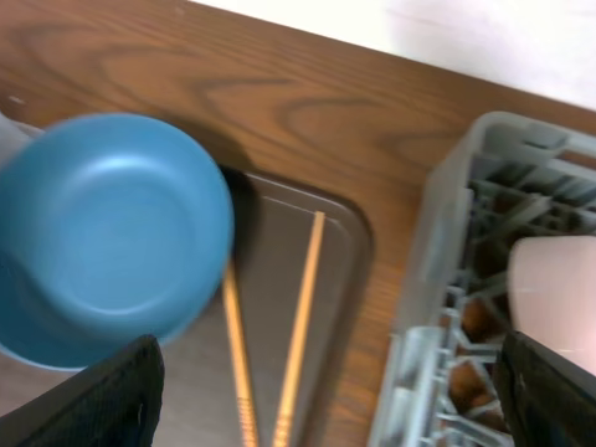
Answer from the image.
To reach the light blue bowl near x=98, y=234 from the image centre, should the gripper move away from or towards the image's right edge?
away from
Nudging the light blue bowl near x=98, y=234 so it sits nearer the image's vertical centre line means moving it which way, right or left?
right
